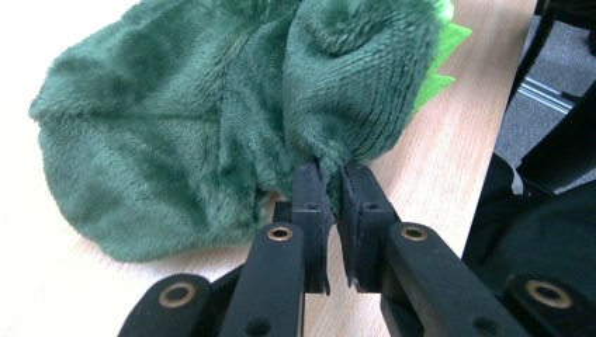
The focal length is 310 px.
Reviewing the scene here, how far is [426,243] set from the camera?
0.210 feet

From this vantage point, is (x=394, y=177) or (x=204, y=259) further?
(x=394, y=177)

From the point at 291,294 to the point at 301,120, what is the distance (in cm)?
5.7

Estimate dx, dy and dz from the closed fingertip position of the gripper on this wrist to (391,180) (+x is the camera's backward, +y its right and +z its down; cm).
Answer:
(-5.7, 4.2, -0.1)

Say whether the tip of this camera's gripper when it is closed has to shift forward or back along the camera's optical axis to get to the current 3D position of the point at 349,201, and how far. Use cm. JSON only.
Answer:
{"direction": "back", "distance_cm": 3.1}

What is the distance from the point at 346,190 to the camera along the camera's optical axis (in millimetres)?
85

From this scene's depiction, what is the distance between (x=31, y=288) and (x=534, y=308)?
17.5 cm

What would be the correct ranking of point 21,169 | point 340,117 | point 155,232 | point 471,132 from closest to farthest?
point 340,117 < point 155,232 < point 21,169 < point 471,132

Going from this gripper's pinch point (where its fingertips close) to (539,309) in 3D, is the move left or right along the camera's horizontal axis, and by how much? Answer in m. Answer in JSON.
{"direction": "right", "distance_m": 0.031}

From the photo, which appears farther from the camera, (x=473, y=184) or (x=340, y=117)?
(x=473, y=184)

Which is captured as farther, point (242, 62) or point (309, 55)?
point (242, 62)

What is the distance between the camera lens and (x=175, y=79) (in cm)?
13.1

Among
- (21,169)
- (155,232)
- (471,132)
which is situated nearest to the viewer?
(155,232)

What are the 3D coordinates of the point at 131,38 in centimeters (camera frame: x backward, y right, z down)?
(-12.5, -6.9, -5.4)

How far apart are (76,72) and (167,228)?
7.2 centimetres

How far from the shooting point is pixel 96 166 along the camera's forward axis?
0.117m

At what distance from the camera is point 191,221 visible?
12.4 cm

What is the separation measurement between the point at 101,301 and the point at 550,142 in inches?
17.16

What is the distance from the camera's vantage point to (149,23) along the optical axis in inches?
5.01

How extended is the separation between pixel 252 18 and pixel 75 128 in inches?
3.41

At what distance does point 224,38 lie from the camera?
13.4 centimetres

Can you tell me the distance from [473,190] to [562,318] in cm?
13.6

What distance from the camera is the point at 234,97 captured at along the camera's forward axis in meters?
0.134

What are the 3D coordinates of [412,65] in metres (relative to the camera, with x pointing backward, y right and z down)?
(-0.085, 0.032, -0.029)

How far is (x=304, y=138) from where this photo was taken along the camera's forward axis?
0.312 ft

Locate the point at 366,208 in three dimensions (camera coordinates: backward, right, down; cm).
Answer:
(-7.3, 1.6, 1.0)

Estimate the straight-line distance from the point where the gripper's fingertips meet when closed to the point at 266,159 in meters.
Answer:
0.031
